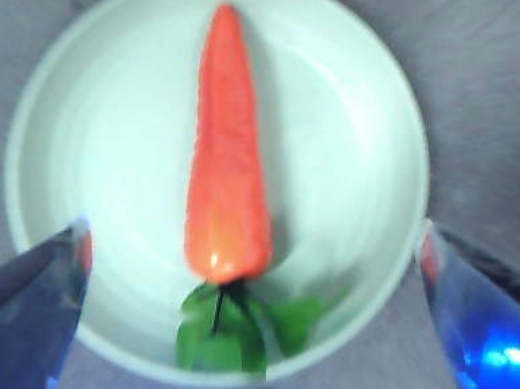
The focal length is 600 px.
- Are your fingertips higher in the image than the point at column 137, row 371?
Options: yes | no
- yes
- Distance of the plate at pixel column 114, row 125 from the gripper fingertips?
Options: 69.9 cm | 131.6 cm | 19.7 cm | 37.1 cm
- 19.7 cm
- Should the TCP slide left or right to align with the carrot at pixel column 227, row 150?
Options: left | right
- left
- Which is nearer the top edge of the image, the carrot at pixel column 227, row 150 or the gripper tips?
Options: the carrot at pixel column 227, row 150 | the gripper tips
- the carrot at pixel column 227, row 150
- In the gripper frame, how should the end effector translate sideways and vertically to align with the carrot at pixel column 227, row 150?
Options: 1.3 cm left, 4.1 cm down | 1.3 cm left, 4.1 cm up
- 1.3 cm left, 4.1 cm down
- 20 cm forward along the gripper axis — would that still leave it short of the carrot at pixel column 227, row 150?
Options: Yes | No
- No
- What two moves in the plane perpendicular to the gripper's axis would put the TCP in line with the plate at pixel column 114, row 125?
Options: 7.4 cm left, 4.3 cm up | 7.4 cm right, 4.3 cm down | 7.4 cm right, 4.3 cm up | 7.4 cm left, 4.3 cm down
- 7.4 cm left, 4.3 cm down
